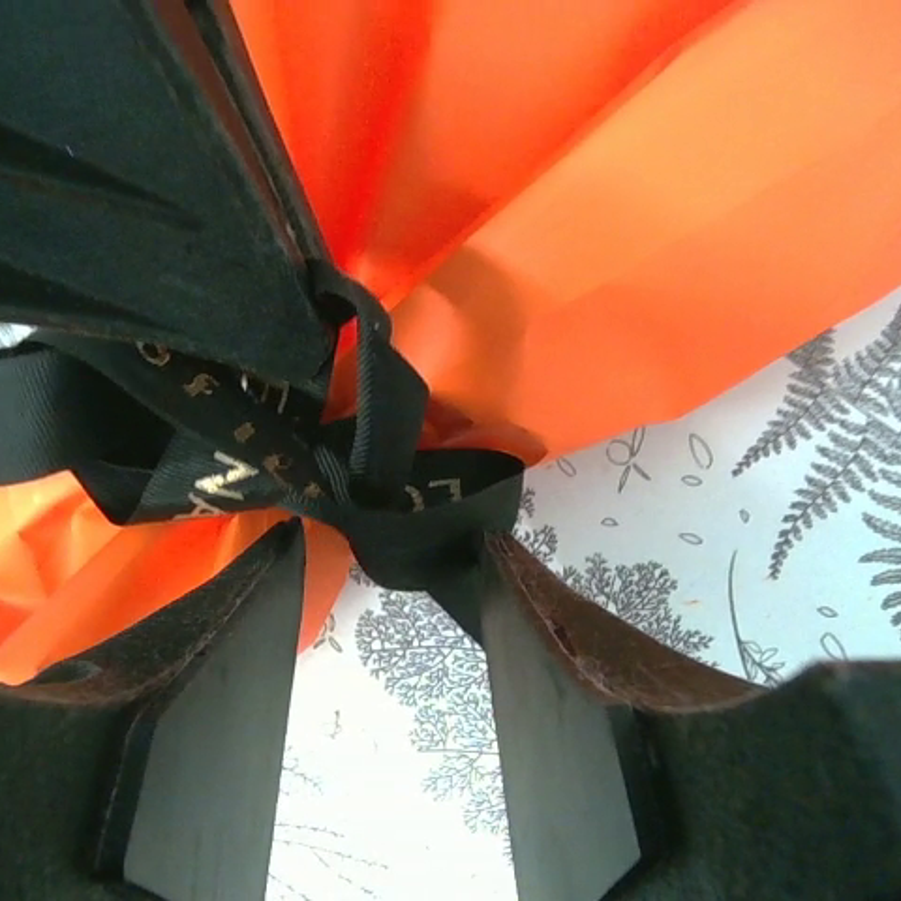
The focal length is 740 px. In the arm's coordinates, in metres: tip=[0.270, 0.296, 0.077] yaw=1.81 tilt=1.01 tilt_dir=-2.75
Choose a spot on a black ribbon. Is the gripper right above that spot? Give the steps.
Black ribbon: at (96, 417)
Spot straight below the gripper: (389, 542)
Offset right in the image ≈ -0.058 m
Offset up in the image ≈ 0.025 m
Image right, in the arm's axes = (cos(yaw), sin(yaw)) = (cos(1.81), sin(1.81)) = (-0.237, 0.972)
Image up, in the arm's axes = (-sin(yaw), cos(yaw)) = (-0.972, -0.237)
Move = offset right · image right + offset up · image up = -0.058 · (-0.237, 0.972) + 0.025 · (-0.972, -0.237) = (-0.011, -0.062) m
Target = tip + move = (0.270, 0.296) + (-0.011, -0.062) = (0.259, 0.234) m
Length of the move = √((-0.011)² + (-0.062)²) = 0.063 m
Lined up (within 0.02 m)? 0.063 ≥ 0.02, so no
